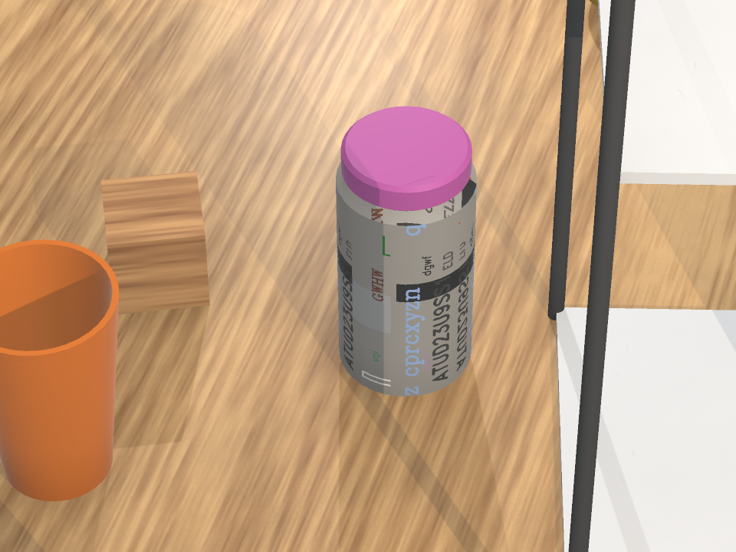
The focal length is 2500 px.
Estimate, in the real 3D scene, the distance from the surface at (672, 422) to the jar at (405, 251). Roughly 0.163 m.
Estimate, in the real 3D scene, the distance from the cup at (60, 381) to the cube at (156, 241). Roughly 0.145 m.
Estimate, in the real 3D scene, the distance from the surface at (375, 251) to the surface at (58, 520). Roughly 0.196 m.
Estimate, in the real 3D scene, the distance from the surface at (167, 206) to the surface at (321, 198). Roughly 0.108 m.
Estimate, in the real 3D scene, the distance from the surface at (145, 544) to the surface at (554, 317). Roughly 0.247 m.
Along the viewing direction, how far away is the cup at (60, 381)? The cup at (60, 381) sits about 1.116 m away.
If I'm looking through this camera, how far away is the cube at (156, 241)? Estimated at 1.242 m.
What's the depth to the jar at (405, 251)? Roughly 1.155 m.
